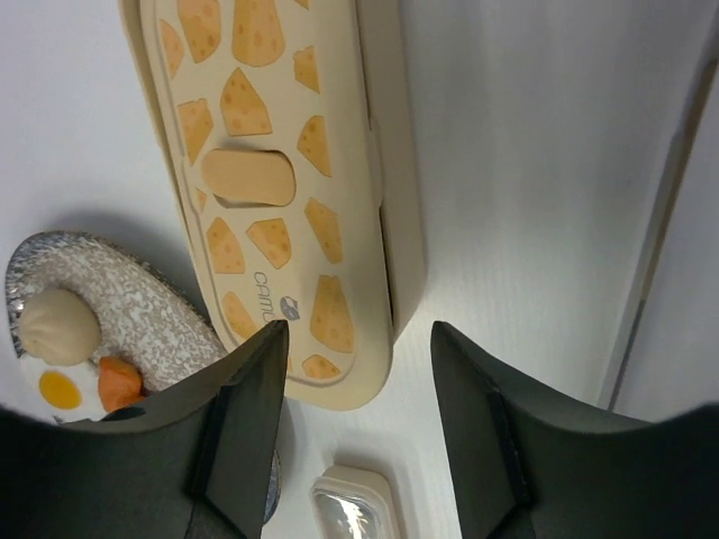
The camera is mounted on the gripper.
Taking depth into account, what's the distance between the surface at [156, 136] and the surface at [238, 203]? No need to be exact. 5 centimetres.
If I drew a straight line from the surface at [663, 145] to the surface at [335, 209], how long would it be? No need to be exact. 11 centimetres.
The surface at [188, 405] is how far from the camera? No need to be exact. 8 centimetres.
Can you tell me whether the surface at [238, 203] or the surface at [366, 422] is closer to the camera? The surface at [238, 203].
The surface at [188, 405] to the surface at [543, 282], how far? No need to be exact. 15 centimetres.
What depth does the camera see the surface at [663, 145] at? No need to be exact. 15 centimetres.
